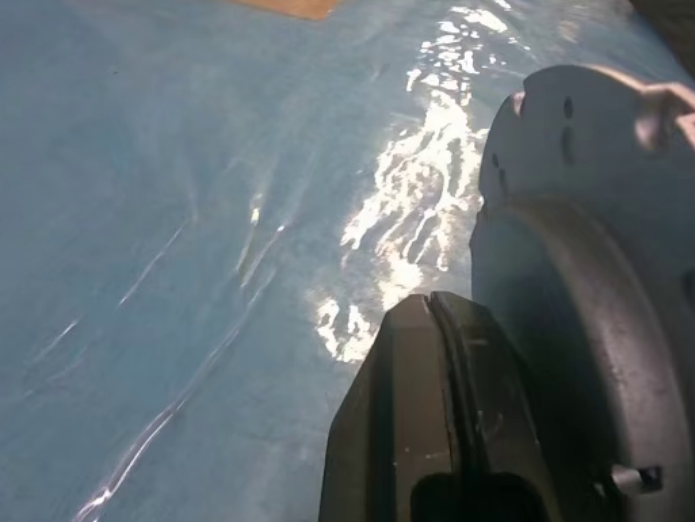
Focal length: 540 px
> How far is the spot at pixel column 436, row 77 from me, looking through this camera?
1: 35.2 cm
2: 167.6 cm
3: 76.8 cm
1
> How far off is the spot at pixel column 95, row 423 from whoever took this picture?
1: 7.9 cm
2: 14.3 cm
2
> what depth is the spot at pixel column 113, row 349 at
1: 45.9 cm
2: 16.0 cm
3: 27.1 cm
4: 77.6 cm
2
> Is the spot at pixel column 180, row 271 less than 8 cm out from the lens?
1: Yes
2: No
2
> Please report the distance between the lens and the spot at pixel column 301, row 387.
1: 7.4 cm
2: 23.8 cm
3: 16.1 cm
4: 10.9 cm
3
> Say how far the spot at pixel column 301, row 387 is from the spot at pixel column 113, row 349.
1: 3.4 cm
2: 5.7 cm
2
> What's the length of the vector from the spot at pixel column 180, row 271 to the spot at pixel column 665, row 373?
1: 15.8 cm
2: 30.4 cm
1
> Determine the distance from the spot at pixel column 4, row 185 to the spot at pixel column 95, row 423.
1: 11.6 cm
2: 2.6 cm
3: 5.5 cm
1
